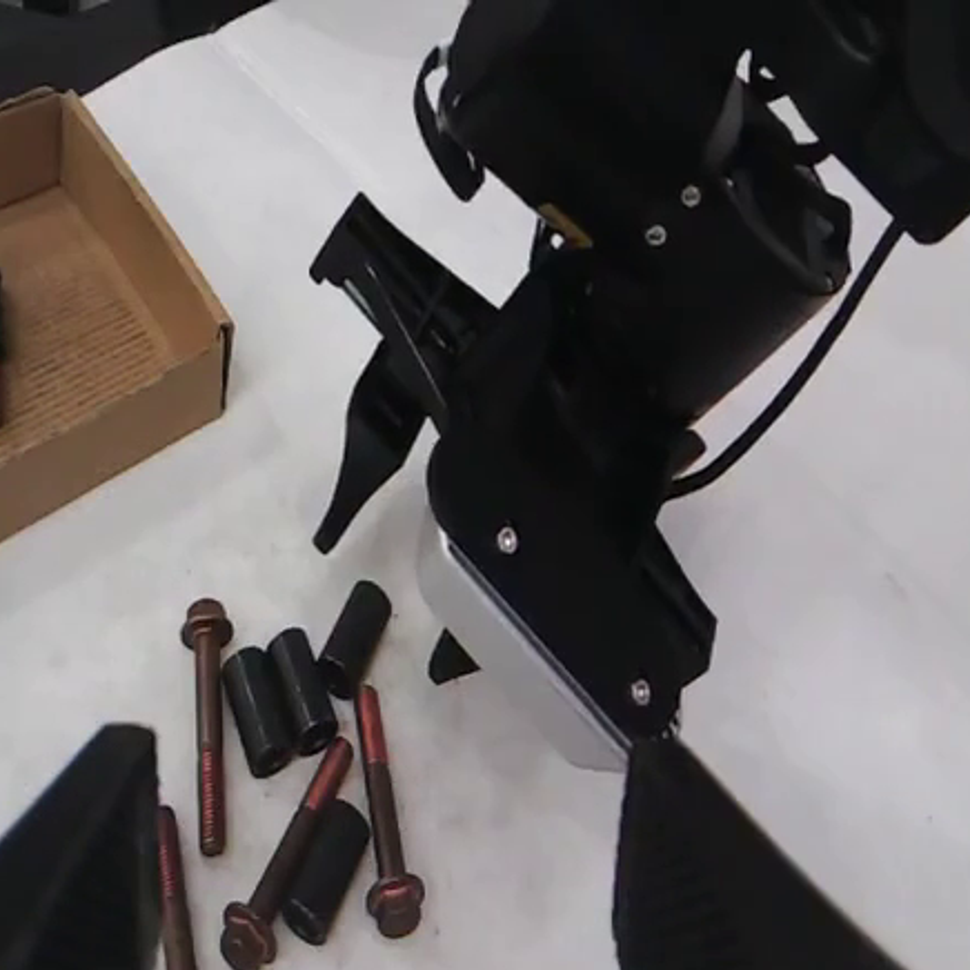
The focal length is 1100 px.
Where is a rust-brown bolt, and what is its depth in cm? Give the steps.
Pixel: (205, 628)
Edges: (206, 599), (206, 855)
Apparent size = 855 - 599 = 256 px
Physical size ~ 7.8 cm
Depth = focal length * physical size / apparent size = 1100 * 7.8 / 256 = 33.5 cm
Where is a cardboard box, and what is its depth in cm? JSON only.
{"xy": [121, 334], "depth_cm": 40.7}
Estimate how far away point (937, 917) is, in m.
0.32
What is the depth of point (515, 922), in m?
0.31
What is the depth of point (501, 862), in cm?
32.2
